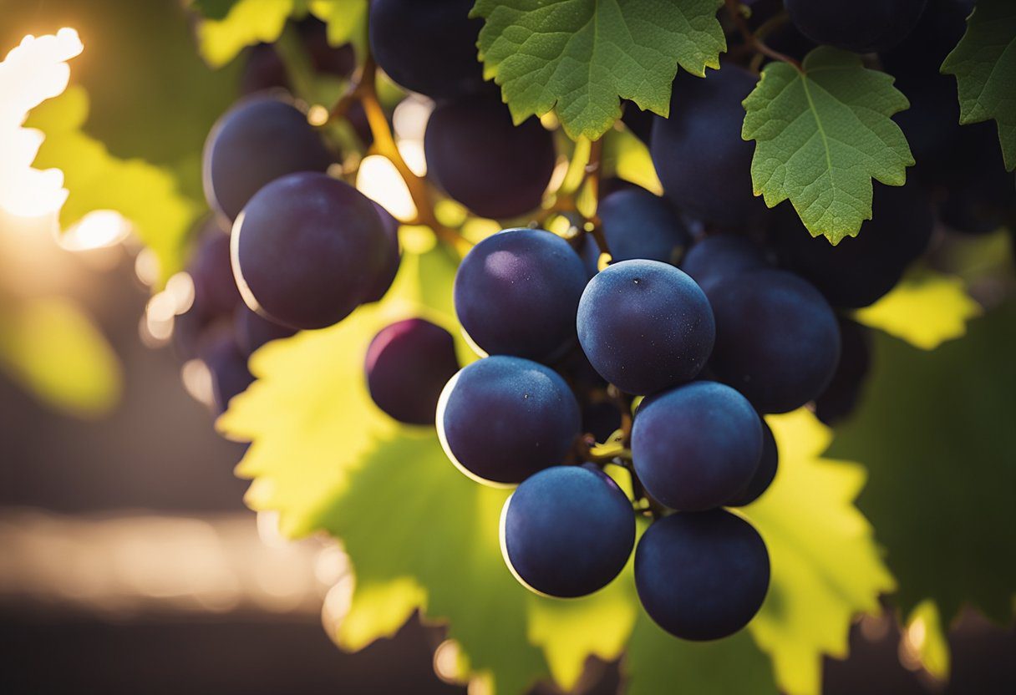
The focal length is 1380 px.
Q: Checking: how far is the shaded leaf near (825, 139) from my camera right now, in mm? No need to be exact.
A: Approx. 168 mm.
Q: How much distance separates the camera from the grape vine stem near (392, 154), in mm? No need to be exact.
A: Approx. 205 mm.
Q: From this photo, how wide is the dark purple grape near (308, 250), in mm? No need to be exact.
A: Approx. 20 mm.
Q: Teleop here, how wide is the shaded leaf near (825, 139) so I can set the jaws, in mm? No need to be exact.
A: Approx. 24 mm.
